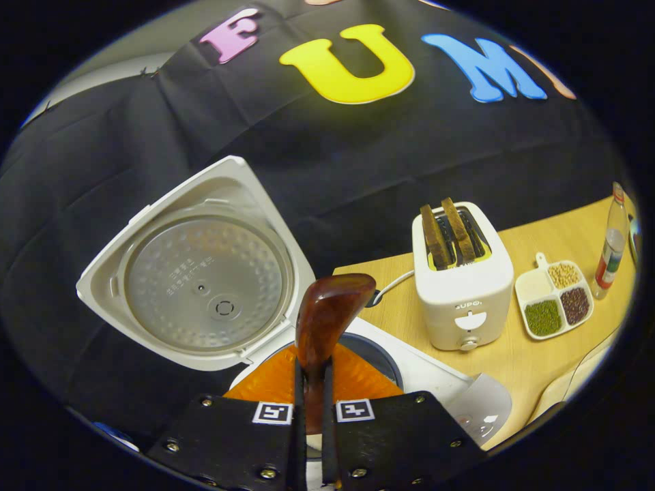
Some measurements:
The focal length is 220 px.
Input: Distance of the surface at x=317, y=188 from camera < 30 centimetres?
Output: nope
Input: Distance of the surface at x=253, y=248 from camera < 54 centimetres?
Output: yep
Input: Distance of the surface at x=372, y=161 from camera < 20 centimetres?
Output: nope
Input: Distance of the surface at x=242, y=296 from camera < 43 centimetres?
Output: yep
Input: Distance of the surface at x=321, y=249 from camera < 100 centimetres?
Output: yep
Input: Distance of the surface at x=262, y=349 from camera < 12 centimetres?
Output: nope
